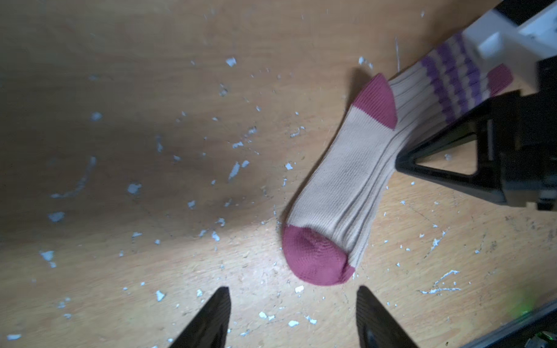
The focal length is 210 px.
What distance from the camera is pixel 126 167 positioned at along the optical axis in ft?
0.500

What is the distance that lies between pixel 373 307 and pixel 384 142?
157mm

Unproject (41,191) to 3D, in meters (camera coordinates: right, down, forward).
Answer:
(-0.158, 0.011, 0.143)

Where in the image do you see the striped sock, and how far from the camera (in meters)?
[347,185], 0.189 meters

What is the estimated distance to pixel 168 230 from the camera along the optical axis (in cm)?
15.9

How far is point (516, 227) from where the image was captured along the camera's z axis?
0.240 meters

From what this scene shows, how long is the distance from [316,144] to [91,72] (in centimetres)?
17.1

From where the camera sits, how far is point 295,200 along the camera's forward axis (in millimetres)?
179

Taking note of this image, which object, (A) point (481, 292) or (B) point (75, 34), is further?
(A) point (481, 292)

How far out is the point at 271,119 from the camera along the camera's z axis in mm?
173

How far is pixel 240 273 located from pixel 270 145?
4.06 inches

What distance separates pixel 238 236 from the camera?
170 millimetres

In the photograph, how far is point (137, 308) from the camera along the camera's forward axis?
0.513ft

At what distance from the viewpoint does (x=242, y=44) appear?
16.7cm

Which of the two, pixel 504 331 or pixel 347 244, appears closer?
pixel 347 244

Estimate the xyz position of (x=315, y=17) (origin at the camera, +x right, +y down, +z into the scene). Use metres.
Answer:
(0.032, -0.126, 0.179)

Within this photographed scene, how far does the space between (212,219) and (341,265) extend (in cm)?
11.7

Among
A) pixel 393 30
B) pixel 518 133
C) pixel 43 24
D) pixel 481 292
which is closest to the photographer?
pixel 518 133
